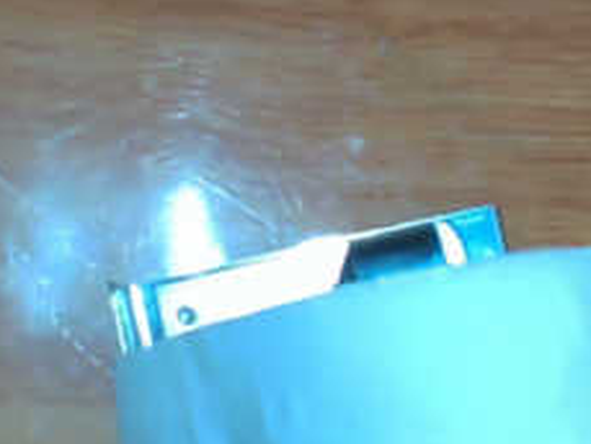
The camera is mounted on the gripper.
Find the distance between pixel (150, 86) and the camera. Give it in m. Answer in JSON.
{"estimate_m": 0.304}
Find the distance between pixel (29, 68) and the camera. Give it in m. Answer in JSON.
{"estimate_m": 0.302}
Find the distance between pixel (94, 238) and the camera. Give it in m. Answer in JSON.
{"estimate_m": 0.297}
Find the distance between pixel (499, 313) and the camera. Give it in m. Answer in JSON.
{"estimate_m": 0.189}
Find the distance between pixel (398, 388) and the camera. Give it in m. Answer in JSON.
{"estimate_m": 0.189}
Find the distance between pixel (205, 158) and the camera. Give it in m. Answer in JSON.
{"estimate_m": 0.302}
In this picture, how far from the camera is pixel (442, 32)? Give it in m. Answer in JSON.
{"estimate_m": 0.314}
